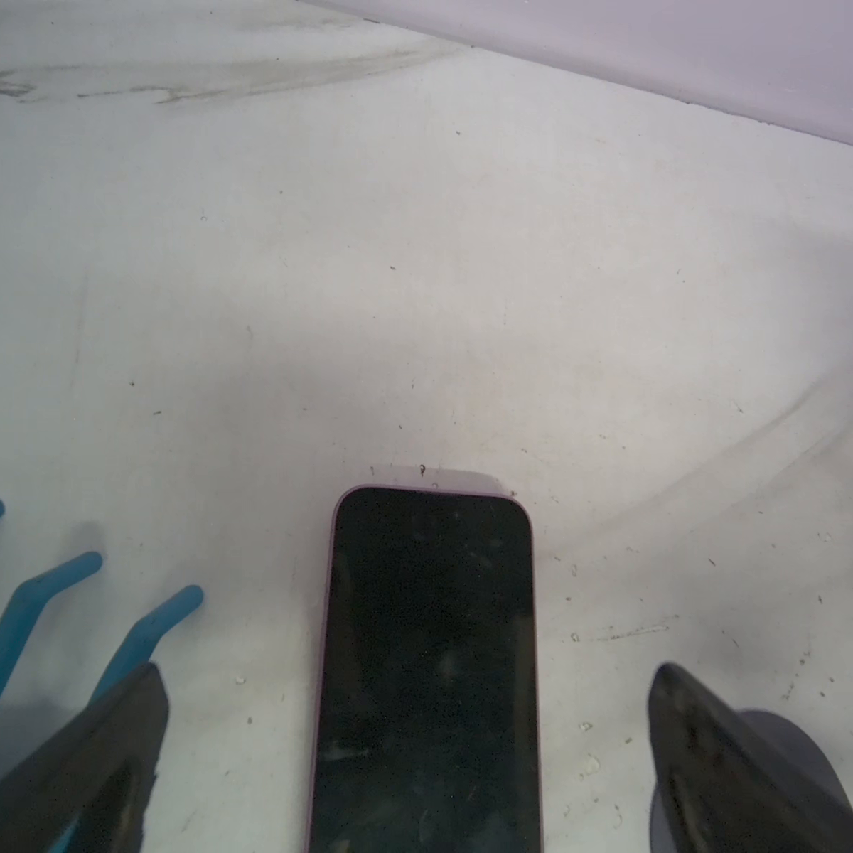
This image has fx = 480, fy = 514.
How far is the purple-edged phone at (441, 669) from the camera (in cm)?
15.6
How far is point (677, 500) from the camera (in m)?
0.198
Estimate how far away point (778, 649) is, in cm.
18.7
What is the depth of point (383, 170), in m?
0.220
